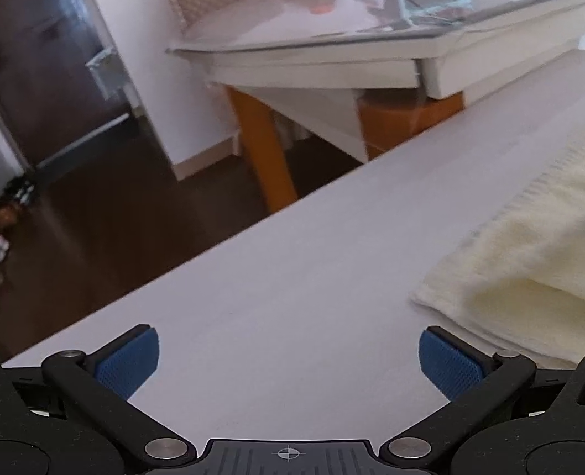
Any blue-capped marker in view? nope
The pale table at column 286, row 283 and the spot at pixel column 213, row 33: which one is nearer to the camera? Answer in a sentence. Between the pale table at column 286, row 283 and the spot at pixel column 213, row 33, the one more in the foreground is the pale table at column 286, row 283.
